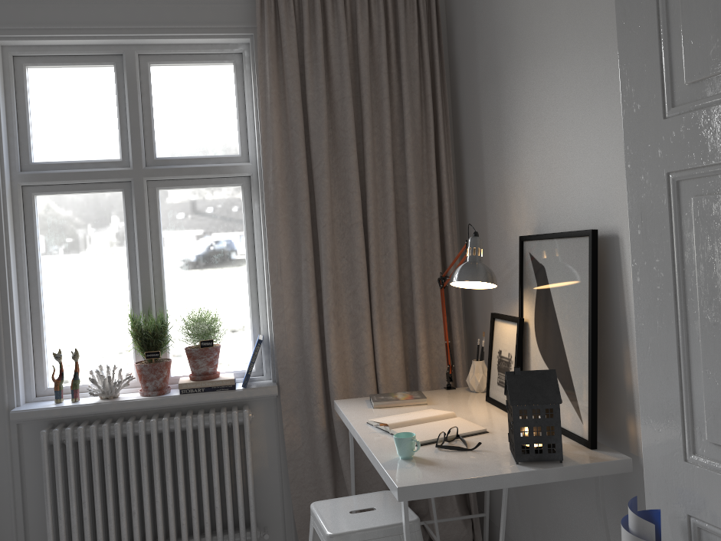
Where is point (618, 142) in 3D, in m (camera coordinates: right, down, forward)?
(0.70, -0.35, 1.84)

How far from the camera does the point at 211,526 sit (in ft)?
9.68

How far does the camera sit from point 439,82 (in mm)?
3002

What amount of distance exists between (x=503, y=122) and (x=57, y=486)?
7.46 feet

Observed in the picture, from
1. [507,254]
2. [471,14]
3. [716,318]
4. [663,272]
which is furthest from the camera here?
[471,14]

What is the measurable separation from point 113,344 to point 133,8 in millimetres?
1453

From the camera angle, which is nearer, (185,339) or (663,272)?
(663,272)

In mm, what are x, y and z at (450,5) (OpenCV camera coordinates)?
(409, -1199, 3065)

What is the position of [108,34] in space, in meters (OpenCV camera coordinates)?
(-1.07, -1.00, 2.85)

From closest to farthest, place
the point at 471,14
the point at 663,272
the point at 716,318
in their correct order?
1. the point at 716,318
2. the point at 663,272
3. the point at 471,14

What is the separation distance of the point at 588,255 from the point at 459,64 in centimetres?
141

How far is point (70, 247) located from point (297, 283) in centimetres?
102

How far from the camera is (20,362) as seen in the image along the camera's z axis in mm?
2849

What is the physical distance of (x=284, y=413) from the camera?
2.95m

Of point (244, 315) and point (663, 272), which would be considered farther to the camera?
point (244, 315)

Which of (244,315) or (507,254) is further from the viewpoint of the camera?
(244,315)

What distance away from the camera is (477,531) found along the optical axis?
294 cm

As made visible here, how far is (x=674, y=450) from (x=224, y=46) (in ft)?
8.04

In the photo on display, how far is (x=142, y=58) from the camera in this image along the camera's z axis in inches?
118

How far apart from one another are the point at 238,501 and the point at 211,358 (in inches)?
24.0

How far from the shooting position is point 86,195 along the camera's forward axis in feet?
9.75

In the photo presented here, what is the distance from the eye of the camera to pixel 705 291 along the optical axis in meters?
1.36

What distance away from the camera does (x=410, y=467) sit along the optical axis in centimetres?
186
